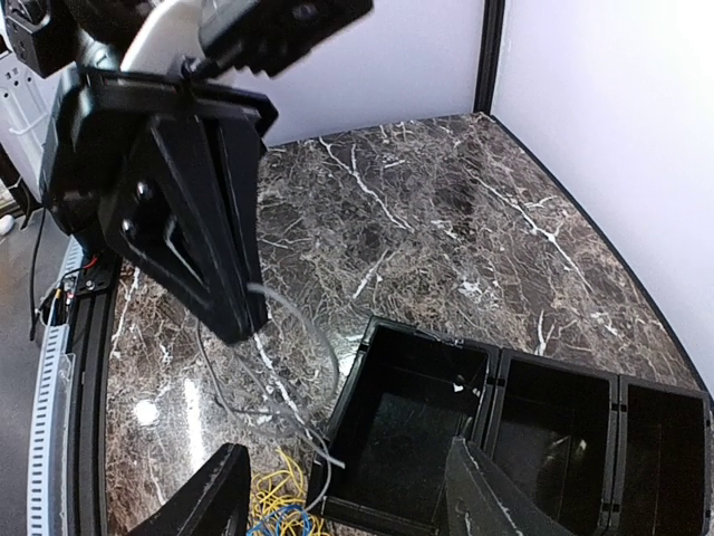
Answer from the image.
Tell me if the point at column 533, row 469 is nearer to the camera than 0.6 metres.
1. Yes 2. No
1
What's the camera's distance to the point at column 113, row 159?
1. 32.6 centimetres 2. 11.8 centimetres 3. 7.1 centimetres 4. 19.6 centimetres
2
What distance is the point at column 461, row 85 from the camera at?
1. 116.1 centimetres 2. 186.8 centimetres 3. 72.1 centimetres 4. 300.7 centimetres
3
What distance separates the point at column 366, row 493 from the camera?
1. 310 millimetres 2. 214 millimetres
1
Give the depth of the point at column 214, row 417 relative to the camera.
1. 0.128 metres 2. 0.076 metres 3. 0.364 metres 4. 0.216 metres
3
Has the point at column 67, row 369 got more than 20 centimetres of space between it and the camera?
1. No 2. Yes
2
